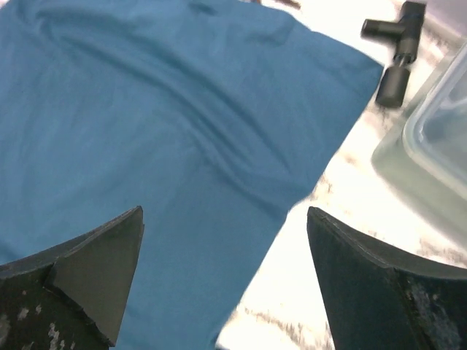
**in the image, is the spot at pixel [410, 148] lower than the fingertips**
no

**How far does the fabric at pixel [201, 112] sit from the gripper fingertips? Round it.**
8 inches

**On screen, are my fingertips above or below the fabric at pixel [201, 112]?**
below

